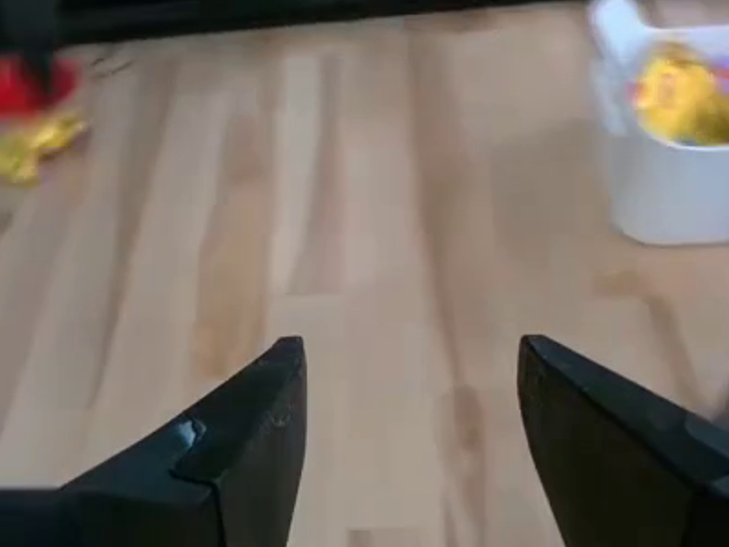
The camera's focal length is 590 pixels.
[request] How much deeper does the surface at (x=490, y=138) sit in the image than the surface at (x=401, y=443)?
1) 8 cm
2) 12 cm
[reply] 2
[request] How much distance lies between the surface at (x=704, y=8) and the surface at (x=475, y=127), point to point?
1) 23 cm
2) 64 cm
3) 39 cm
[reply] 1
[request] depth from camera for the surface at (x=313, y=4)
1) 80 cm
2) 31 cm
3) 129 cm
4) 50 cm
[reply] 4
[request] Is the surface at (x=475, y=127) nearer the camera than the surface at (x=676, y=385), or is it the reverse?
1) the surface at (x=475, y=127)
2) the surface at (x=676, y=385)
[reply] 2
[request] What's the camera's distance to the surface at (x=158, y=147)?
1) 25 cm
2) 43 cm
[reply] 2
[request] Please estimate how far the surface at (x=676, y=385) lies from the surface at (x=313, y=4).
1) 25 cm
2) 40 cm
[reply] 2
